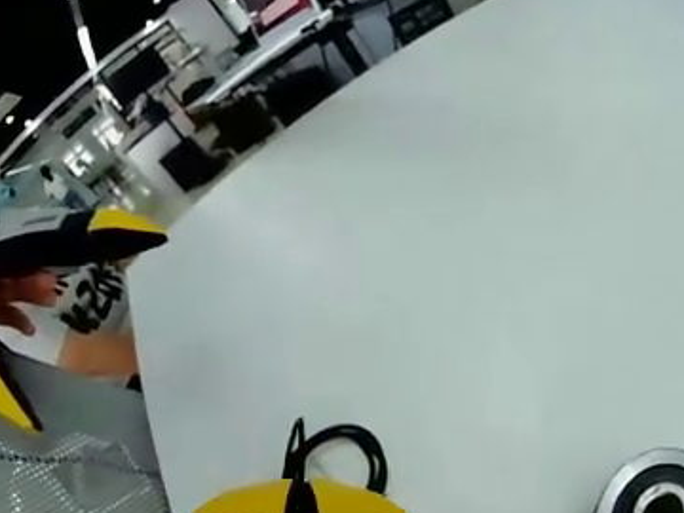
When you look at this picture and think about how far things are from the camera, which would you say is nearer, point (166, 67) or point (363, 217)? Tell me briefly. Between point (166, 67) and point (363, 217), the lens is nearest to point (363, 217).
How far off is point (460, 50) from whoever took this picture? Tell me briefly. The range from the camera to point (460, 50) is 0.48 meters.
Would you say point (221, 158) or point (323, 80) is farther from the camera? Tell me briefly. Of the pair point (221, 158) and point (323, 80), the one farther out is point (221, 158).
